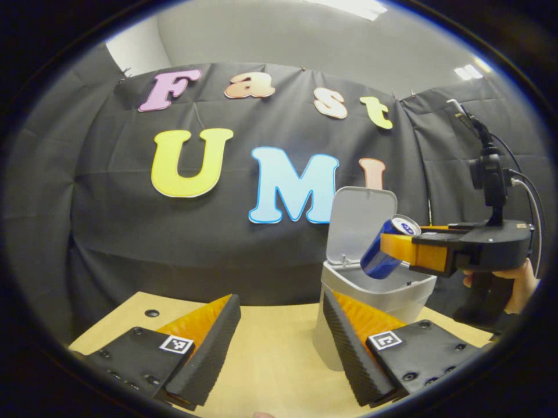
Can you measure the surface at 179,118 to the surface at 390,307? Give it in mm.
Around 1083 mm

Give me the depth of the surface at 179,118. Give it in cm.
Around 71.5 cm

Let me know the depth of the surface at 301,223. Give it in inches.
Around 30.0 in

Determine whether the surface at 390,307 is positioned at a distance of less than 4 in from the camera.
No

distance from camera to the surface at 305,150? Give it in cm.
Around 83.1 cm

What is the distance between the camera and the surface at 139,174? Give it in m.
Around 0.646 m

